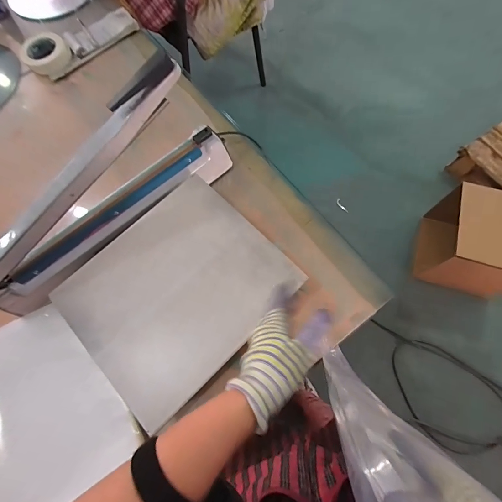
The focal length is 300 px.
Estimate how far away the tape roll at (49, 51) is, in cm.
81.9
